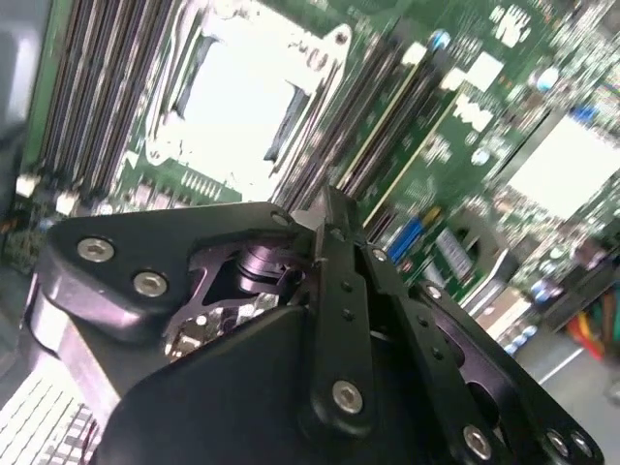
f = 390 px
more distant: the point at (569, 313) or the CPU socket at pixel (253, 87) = the point at (569, 313)
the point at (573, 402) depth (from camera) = 21.9 centimetres
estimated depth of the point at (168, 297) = 7.0 centimetres
